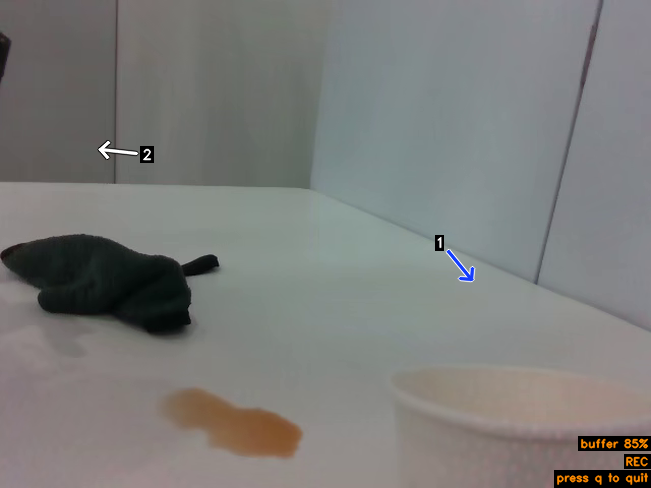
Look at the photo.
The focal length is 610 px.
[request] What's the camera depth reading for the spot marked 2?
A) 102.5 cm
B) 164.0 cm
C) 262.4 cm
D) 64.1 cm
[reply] B
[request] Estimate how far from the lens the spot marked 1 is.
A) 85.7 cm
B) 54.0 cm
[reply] B
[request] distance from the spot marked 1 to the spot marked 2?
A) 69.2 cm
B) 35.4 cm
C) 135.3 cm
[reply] C
